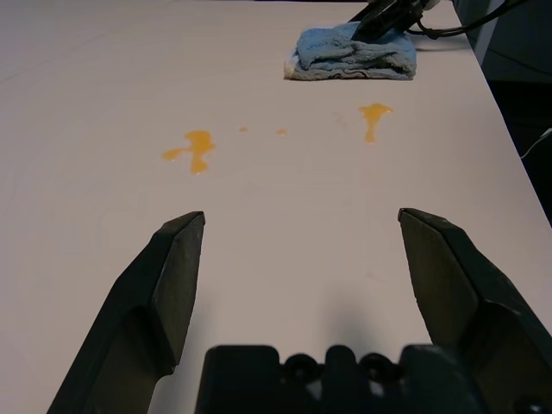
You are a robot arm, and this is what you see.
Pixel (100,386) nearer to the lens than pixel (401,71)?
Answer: Yes.
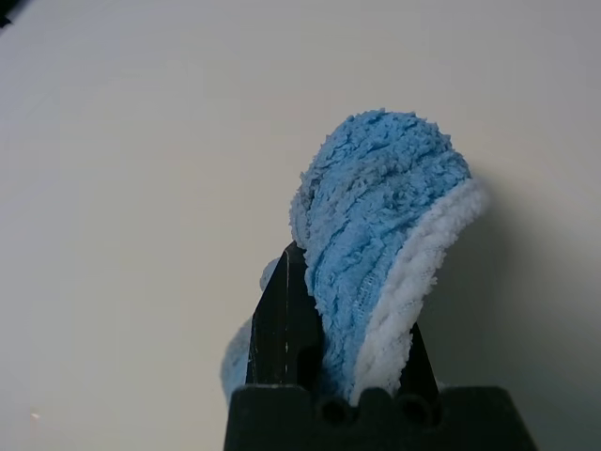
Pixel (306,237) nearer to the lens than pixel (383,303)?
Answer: No.
